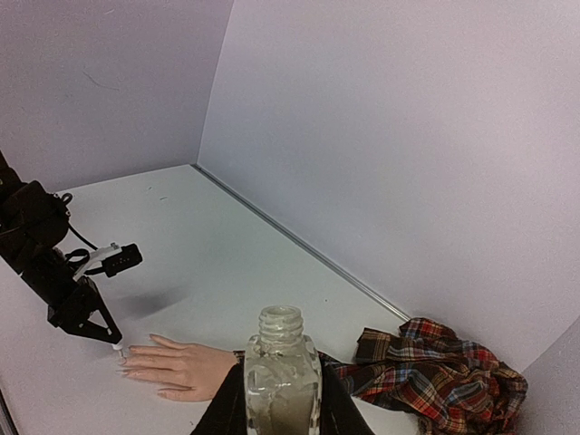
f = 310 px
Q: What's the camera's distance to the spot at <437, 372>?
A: The depth is 41.9cm.
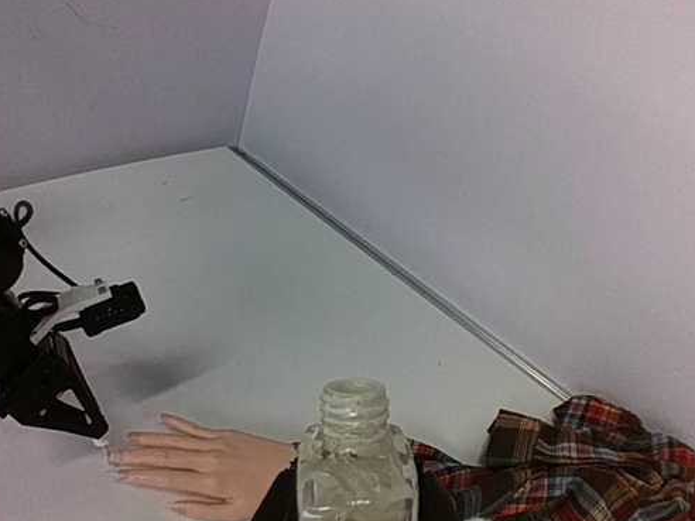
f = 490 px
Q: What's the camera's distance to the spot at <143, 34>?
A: The depth is 72.5cm.
